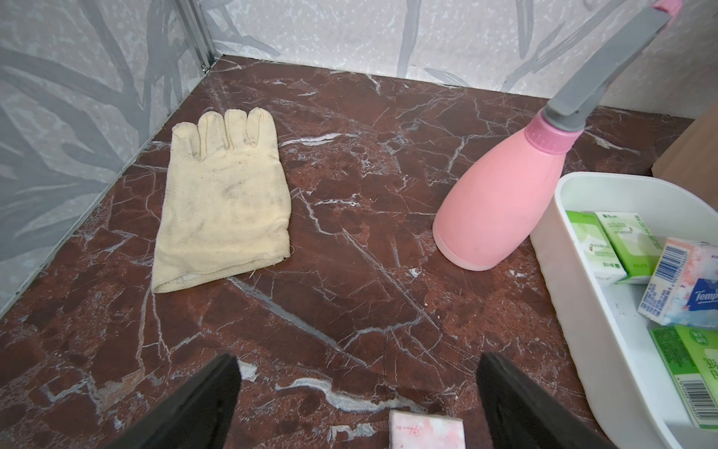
Q: Which horizontal direction in the frame leads the box near (637, 247) to the pink spray bottle?
A. right
B. left
A: B
Q: Is the glove more than 50 cm from the gripper's fingertips in a straight line?
A. No
B. Yes
A: A
Q: In the direction the gripper is pointing, would moving 30 cm leave the fingertips short of the pink spray bottle?
A. Yes
B. No
A: B
